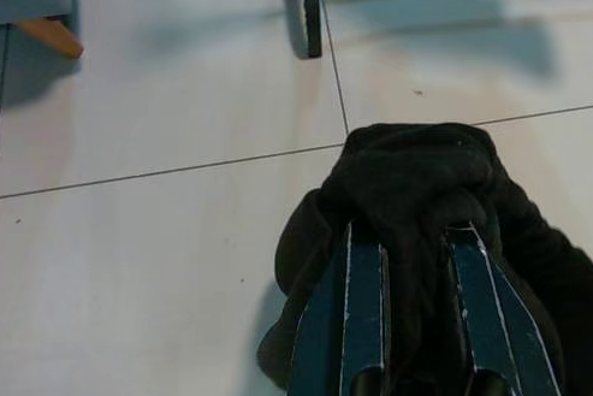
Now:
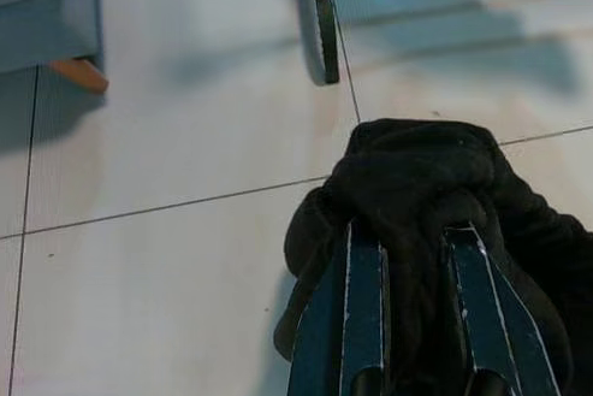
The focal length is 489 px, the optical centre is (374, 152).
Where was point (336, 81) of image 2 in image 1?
[318, 55]
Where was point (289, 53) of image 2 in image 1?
[271, 25]
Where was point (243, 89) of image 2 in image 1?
[223, 60]
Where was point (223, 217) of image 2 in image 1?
[198, 187]
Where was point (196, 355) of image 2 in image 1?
[167, 325]
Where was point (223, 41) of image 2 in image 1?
[203, 11]
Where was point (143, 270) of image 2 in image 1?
[115, 238]
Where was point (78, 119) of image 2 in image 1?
[50, 84]
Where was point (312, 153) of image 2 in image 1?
[291, 126]
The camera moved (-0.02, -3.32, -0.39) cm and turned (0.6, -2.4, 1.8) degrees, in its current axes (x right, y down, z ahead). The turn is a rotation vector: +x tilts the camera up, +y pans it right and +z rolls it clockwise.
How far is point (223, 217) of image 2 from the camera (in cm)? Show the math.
Match in image 1: (198, 187)
Lens distortion: small
Corrected for the turn = (198, 187) rotated by (-0.6, 2.4, -1.8) degrees = (222, 197)
Parallax in y = 197 - 217 = -20 px
Pixels from centre = 197 - 152 = 45 px
Depth = (focal length * move down - pixels from centre * move ahead) / parallax = (489 * (-3.32) - 45 * (-0.39)) / (-20) = (-1623.48 - (-17.55)) / (-20) = -1605.93 / (-20) = 80.3 cm
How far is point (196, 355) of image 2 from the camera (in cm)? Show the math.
Match in image 1: (167, 325)
Lens distortion: small
Corrected for the turn = (167, 325) rotated by (-0.6, 2.4, -1.8) degrees = (196, 334)
Parallax in y = 334 - 355 = -21 px
Pixels from centre = 334 - 152 = 182 px
Depth = (focal length * move down - pixels from centre * move ahead) / parallax = (489 * (-3.32) - 182 * (-0.39)) / (-21) = (-1623.48 - (-70.98)) / (-21) = -1552.5 / (-21) = 73.9 cm
